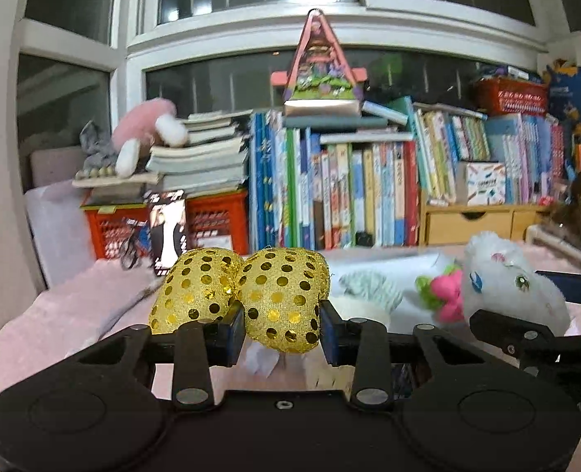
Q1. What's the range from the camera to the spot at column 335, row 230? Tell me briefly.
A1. It's about 64.9 cm away.

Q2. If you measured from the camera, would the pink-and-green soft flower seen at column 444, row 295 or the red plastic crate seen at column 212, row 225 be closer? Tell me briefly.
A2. The pink-and-green soft flower is closer to the camera.

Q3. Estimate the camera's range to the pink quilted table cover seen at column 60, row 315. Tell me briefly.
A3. Close to 37.6 cm.

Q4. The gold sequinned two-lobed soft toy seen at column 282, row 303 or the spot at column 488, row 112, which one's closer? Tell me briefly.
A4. The gold sequinned two-lobed soft toy seen at column 282, row 303 is closest.

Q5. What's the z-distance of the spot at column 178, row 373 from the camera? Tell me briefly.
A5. About 6.6 cm.

